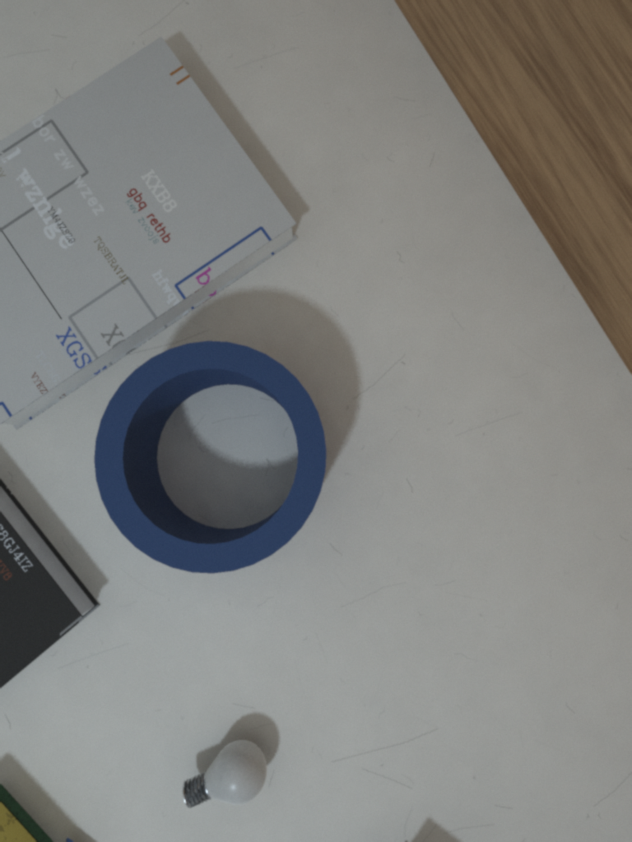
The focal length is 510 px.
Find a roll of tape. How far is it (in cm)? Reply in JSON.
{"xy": [137, 453], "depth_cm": 24.0}
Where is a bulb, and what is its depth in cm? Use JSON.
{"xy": [229, 776], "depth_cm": 23.4}
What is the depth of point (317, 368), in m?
0.273
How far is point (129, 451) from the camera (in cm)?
22.9
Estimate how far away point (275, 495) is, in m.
0.268
